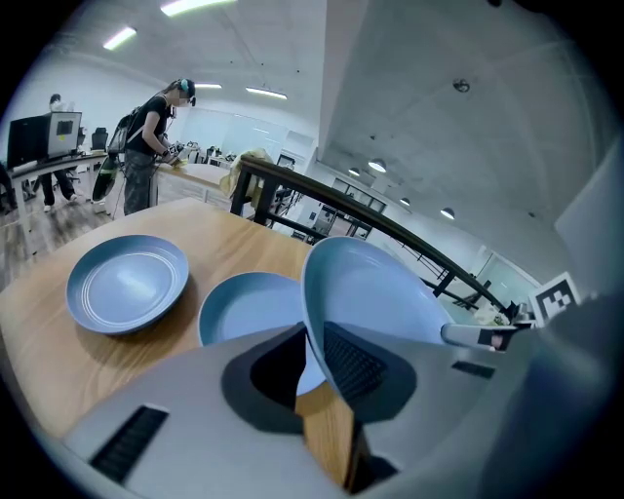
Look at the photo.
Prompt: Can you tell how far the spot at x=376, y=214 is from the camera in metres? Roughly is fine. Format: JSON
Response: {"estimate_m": 0.7}

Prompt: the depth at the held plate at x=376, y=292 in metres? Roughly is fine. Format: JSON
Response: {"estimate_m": 0.2}

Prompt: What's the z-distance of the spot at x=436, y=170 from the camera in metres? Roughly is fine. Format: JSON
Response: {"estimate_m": 3.3}

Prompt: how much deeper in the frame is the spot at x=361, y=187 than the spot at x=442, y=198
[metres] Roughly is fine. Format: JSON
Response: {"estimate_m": 1.9}

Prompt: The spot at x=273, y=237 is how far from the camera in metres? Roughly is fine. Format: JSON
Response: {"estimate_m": 0.6}

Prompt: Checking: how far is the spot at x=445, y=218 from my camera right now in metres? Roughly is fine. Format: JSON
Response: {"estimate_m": 4.4}

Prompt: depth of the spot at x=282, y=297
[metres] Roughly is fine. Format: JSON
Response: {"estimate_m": 0.3}

